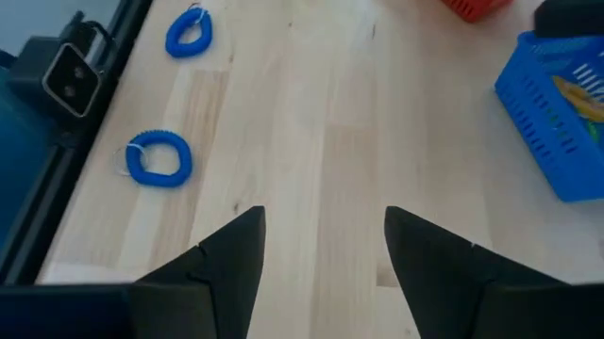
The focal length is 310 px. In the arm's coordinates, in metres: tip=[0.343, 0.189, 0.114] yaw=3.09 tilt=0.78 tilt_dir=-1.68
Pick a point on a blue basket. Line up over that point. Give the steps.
Blue basket: pixel (564, 147)
Spot straight below the gripper: (305, 262)
Error right in the picture ~ 0.207 m
Error up in the picture ~ 0.086 m
Picture right, in the arm's axes = (cos(yaw), sin(yaw)) = (cos(3.09), sin(3.09)) = (-0.999, 0.052)
Picture up, in the arm's axes = (-sin(yaw), cos(yaw)) = (-0.052, -0.999)
Move = error right * picture right + error up * picture up = 0.207 * (-0.999, 0.052) + 0.086 * (-0.052, -0.999) = (-0.211, -0.075) m
Target = tip + move = (0.343, 0.189) + (-0.211, -0.075) = (0.132, 0.114) m
Distance to move = sqrt((-0.211)**2 + (-0.075)**2) = 0.224 m
Lined up before the move (within 0.02 m)? 0.224 >= 0.02, so no
